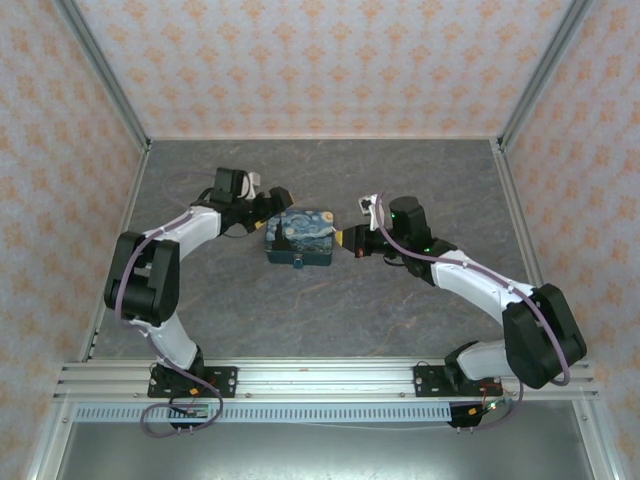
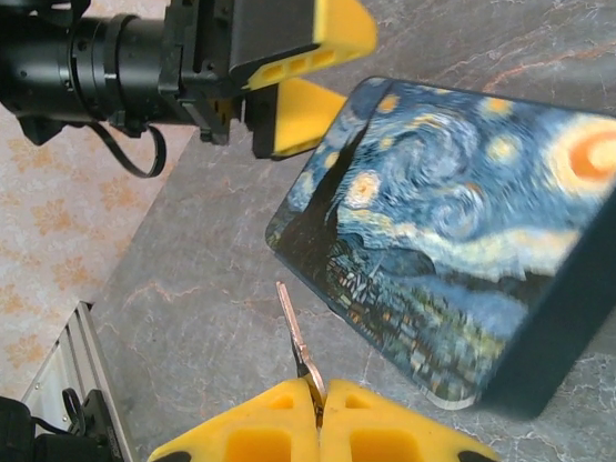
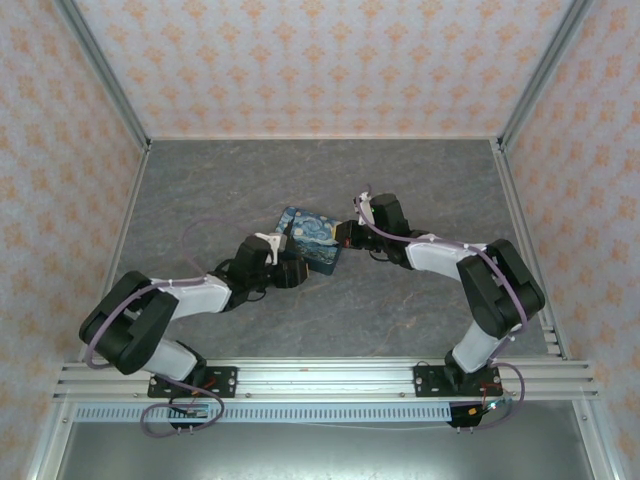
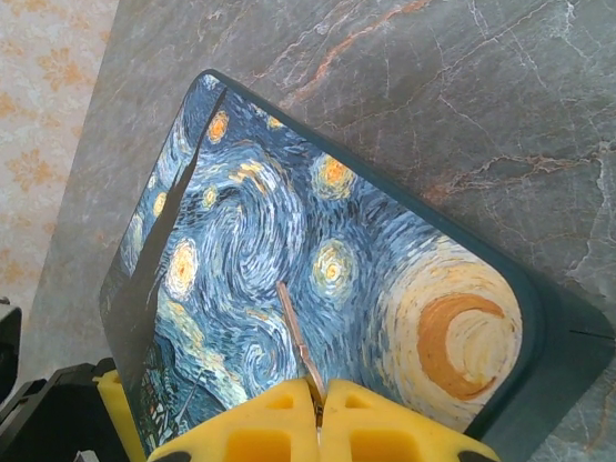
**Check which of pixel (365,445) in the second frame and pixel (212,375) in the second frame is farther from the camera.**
Pixel (212,375) in the second frame

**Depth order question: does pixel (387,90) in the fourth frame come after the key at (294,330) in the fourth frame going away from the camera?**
Yep

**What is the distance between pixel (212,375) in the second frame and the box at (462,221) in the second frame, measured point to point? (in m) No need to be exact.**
0.28 metres

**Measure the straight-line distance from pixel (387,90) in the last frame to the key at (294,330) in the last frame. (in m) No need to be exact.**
0.14 metres

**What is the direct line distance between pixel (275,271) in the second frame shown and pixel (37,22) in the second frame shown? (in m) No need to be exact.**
0.24 metres

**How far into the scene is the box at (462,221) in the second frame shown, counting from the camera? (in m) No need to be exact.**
0.19 metres

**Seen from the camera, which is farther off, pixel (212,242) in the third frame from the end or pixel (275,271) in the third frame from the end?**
Pixel (212,242) in the third frame from the end

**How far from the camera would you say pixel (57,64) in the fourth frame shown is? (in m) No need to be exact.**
0.60 metres

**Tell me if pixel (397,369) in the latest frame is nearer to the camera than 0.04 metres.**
Nope

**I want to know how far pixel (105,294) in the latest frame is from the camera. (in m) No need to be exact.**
0.21 metres

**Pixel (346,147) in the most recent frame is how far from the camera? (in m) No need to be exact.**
0.22 metres

